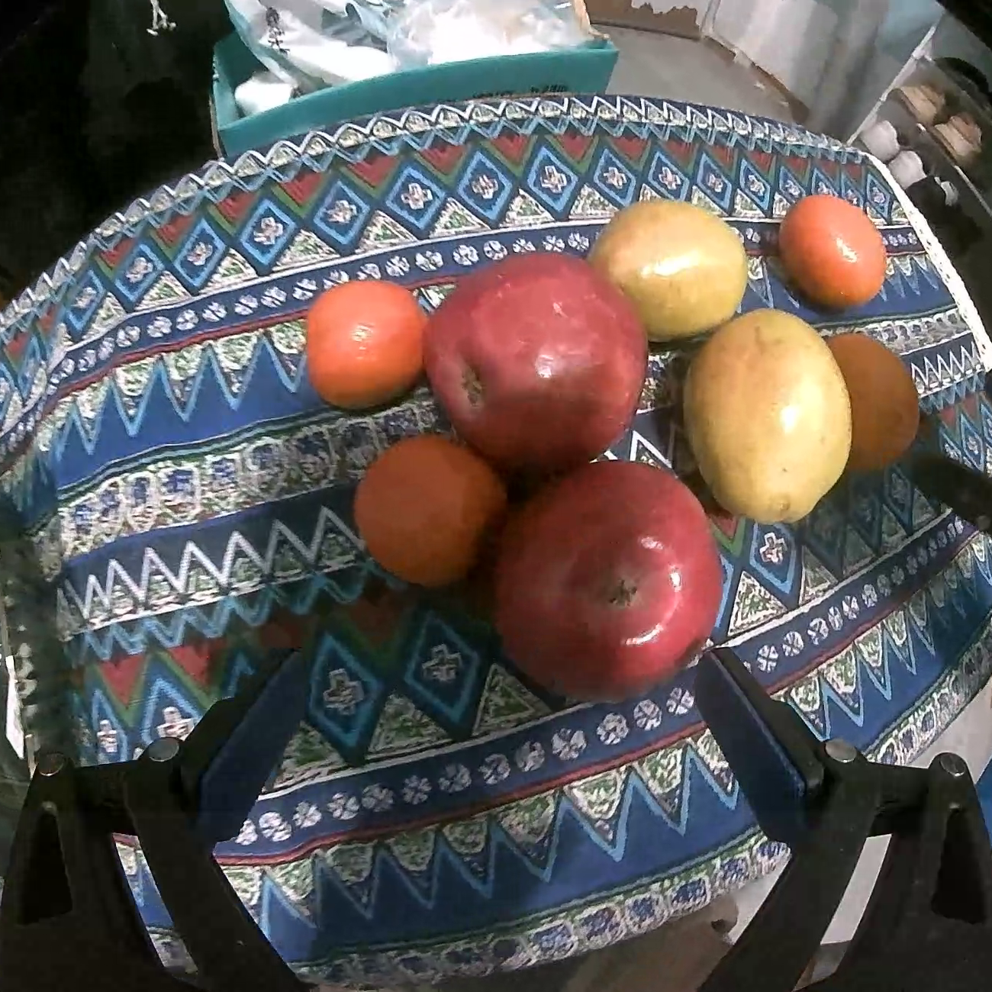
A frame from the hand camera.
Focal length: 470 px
### Exceeds 1.7 cm in width: the orange fruit at pixel column 428, row 500?
yes

### I'd like the distance from the camera to the red fruit at pixel column 607, row 573.
11.2 cm

### What's the depth of the orange fruit at pixel column 428, row 500 in this frame?
12.9 cm

### Work out how far the patterned desk cloth is from the camera's viewpoint.
14.0 cm

